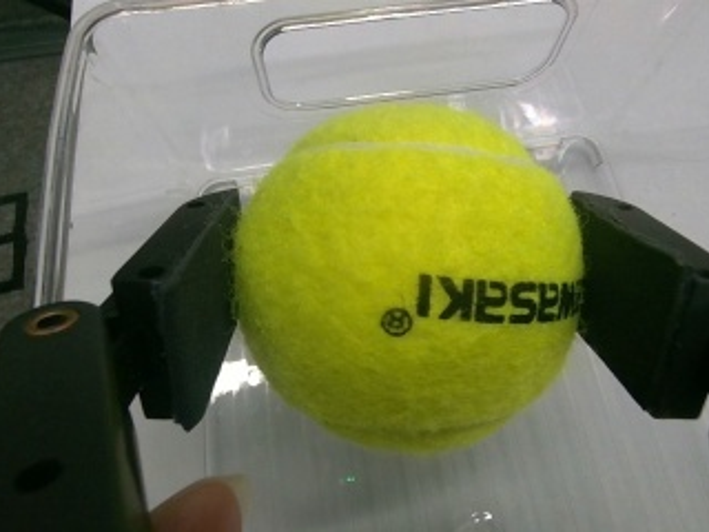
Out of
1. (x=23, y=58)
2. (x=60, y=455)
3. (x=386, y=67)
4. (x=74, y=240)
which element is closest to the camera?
(x=60, y=455)

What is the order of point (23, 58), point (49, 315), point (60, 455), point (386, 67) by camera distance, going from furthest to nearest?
point (23, 58) > point (386, 67) > point (49, 315) > point (60, 455)

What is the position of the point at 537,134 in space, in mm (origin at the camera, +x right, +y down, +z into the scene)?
(71, -51, 182)

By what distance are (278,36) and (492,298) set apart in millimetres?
171

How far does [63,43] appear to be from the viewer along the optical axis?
3.561ft

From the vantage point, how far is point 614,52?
19.9 cm

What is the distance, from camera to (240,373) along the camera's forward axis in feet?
0.495

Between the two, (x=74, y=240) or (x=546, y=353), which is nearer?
(x=546, y=353)

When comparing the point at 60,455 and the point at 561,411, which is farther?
the point at 561,411

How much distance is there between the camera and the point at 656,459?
0.139 metres

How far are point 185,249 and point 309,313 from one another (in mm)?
24

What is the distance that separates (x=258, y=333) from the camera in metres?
0.092

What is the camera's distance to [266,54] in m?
0.202

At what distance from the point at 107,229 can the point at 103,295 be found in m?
0.025

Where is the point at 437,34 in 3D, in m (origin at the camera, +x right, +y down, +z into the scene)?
(0.036, -0.100, 0.205)

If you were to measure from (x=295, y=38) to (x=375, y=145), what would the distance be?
0.145 metres

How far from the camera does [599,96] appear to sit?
19.0cm

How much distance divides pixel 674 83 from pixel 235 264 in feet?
0.649

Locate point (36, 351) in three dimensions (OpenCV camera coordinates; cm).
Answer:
(-4.4, 1.2, 6.7)

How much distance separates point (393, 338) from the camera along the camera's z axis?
7.9 centimetres

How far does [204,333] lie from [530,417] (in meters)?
0.105

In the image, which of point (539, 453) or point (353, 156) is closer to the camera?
point (353, 156)

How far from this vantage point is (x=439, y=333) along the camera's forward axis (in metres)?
0.079
